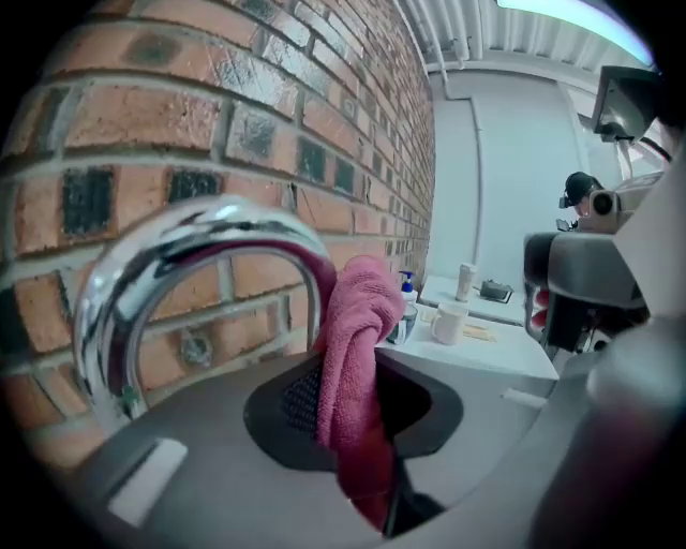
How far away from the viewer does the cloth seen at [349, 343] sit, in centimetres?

7.8 cm.

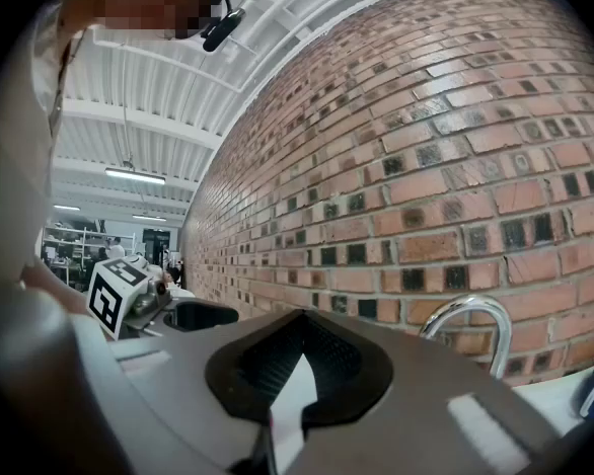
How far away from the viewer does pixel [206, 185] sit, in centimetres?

185.8 cm.

